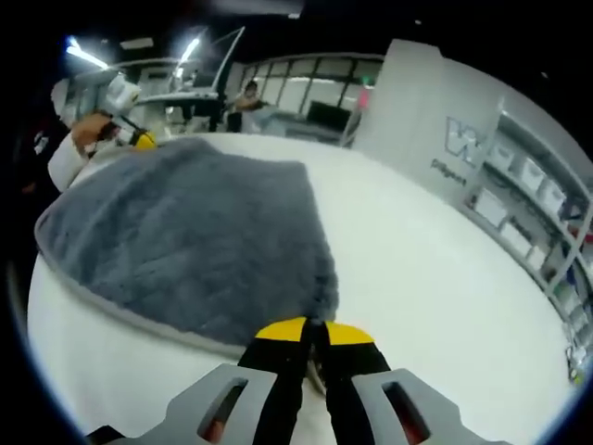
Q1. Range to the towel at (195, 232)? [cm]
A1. roughly 13.6 centimetres

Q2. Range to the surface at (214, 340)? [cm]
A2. roughly 8.9 centimetres

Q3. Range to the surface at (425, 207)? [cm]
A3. roughly 50.0 centimetres

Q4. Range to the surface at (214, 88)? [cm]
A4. roughly 41.7 centimetres

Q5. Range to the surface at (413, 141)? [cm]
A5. roughly 211.0 centimetres

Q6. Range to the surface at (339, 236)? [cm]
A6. roughly 22.4 centimetres

